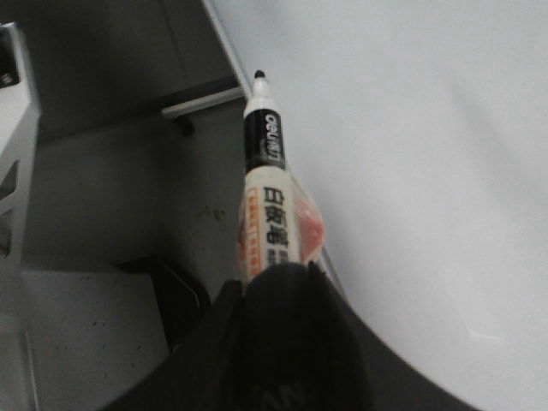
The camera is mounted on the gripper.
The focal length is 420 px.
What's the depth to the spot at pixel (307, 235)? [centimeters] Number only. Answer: 13.8
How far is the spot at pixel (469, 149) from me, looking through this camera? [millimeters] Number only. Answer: 303
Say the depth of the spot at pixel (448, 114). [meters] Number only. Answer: 0.313
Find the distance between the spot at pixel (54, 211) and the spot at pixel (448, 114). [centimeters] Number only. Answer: 111.3
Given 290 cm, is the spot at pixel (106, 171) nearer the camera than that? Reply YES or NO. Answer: YES
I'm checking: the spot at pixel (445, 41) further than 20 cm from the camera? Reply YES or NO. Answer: YES
